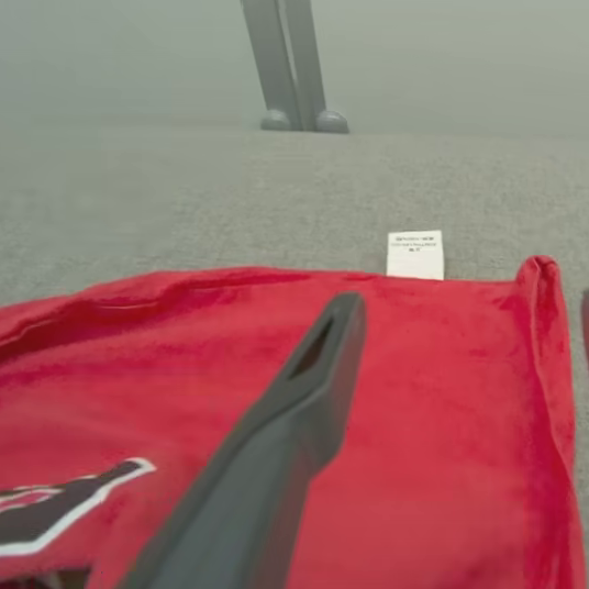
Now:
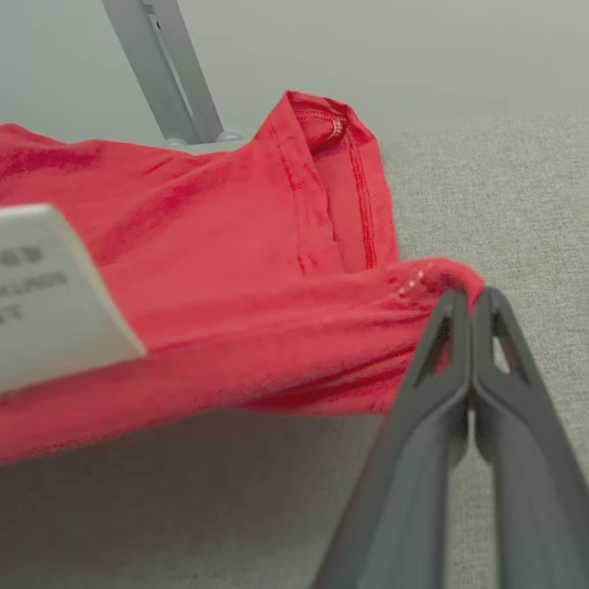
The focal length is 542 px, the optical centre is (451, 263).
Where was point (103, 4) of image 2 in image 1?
out of view
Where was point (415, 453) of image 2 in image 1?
on the gripper
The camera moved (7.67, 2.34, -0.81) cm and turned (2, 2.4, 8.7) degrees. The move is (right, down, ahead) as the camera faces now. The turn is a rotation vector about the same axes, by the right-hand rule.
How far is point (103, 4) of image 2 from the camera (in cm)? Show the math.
Same point in image 1: out of view, so can't triangulate
Depth by eye ≈ 58.5 cm
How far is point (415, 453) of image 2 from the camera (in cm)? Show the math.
Same point in image 1: it moves with the camera, so can't triangulate
Depth by eye ≈ 6.8 cm
